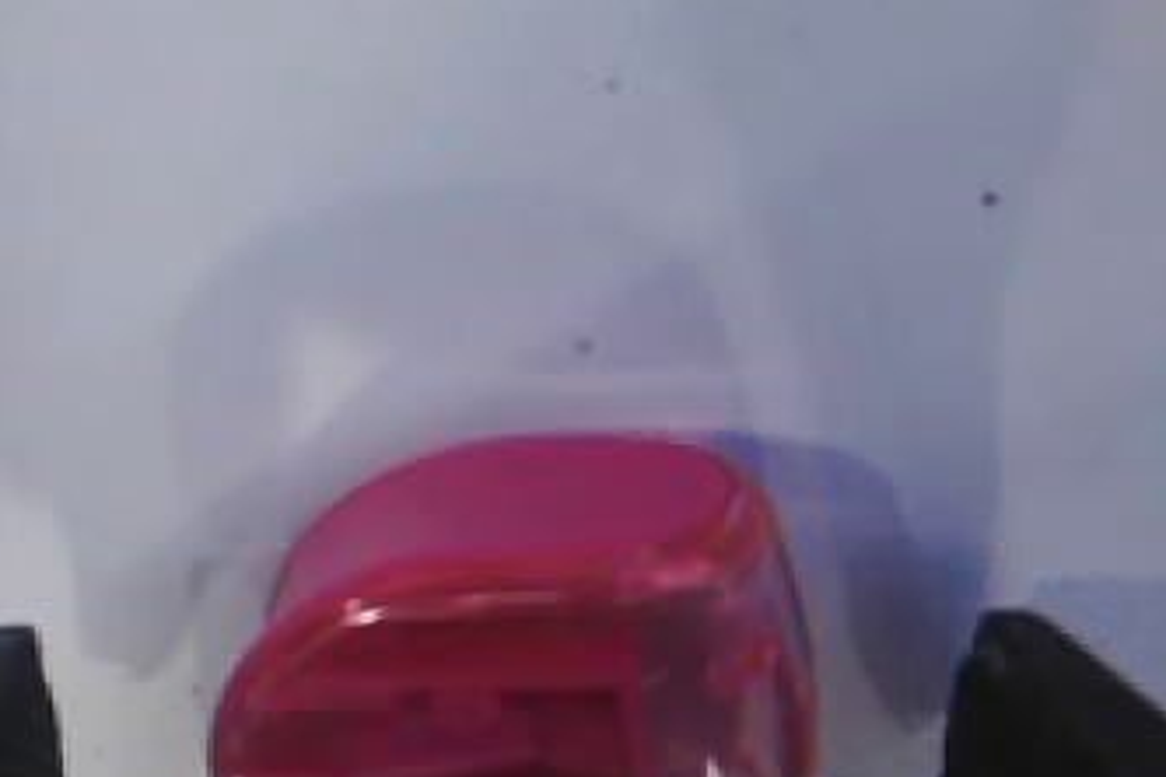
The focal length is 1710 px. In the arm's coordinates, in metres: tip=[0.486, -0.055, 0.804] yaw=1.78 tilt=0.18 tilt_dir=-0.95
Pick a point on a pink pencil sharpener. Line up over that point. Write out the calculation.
Pink pencil sharpener: at (519, 715)
Spot straight below the gripper: (491, 668)
Gap right in the image ≈ 0.004 m
Gap up in the image ≈ 0.003 m
Image right, in the arm's axes = (cos(yaw), sin(yaw)) = (cos(1.78), sin(1.78)) = (-0.208, 0.978)
Image up, in the arm's axes = (-sin(yaw), cos(yaw)) = (-0.978, -0.208)
Move = gap right · image right + gap up · image up = 0.004 · (-0.208, 0.978) + 0.003 · (-0.978, -0.208) = (-0.004, 0.003) m
Goal = tip + move = (0.486, -0.055) + (-0.004, 0.003) = (0.482, -0.052) m
Length of the move = √((-0.004)² + 0.003²) = 0.005 m
Lined up before moving (within 0.02 m)? 0.005 < 0.02, so yes
